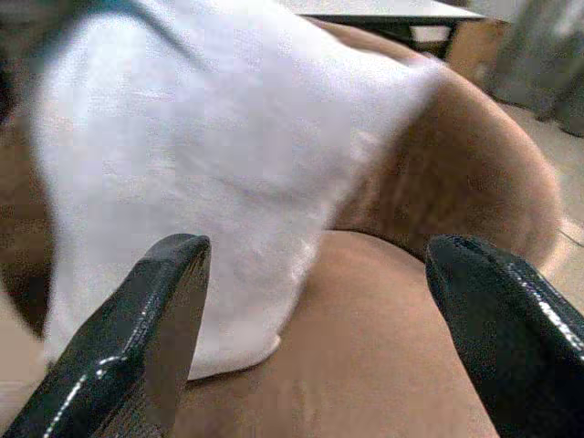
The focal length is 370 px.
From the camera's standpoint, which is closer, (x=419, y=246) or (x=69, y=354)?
(x=69, y=354)

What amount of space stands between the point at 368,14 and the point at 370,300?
0.661m

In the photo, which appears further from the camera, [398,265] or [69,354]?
[398,265]

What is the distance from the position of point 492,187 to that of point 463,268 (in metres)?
0.566

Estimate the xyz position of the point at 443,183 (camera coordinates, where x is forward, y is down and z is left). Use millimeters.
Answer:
(619, -54, -253)

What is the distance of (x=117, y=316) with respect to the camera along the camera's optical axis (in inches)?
2.45

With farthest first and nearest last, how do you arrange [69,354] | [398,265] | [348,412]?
[398,265]
[348,412]
[69,354]

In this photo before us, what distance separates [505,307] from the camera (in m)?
0.070

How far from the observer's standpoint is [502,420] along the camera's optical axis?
7.6 centimetres

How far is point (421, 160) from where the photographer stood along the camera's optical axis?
634mm

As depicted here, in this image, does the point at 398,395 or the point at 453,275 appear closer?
the point at 453,275

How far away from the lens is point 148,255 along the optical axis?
8.1 cm

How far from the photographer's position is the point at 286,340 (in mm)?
500

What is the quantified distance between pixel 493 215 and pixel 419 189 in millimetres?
123

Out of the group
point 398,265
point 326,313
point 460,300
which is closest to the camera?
point 460,300

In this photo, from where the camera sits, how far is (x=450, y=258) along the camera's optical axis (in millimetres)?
91

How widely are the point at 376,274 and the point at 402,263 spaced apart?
7.6 cm

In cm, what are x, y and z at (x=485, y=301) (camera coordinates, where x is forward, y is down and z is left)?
(7.6, 1.8, -4.0)

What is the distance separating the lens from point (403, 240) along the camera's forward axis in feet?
2.280

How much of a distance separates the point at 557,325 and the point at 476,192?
586 mm

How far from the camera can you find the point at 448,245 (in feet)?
0.309

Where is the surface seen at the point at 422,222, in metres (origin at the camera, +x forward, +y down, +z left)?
(0.655, 0.010, -0.232)
